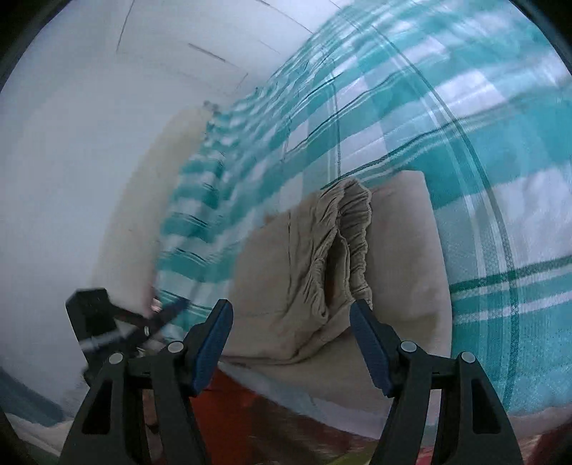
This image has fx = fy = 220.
Of the spot at pixel column 178, row 218 and the spot at pixel column 321, row 333, the more remote from the camera is the spot at pixel column 178, row 218.
The z-distance from the camera to the spot at pixel column 472, row 183 is 14 cm.
Looking through the camera, the spot at pixel column 429, row 106 is about 20 cm away.
The z-distance from the camera to the spot at pixel column 120, row 201 is 100 cm.
